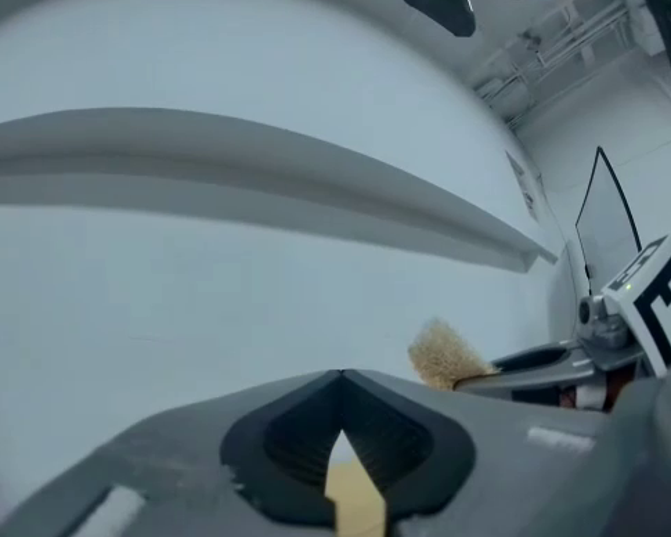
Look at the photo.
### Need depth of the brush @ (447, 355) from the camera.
The z-distance from the camera to the brush @ (447, 355) is 15 centimetres.

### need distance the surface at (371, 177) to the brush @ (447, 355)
The direct distance between the surface at (371, 177) and the brush @ (447, 355) works out to 49 centimetres.

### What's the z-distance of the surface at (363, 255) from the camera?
The camera sees the surface at (363, 255) at a depth of 56 centimetres.

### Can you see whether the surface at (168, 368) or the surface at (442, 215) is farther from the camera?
Seen from the camera, of the surface at (168, 368) and the surface at (442, 215) the further one is the surface at (442, 215).

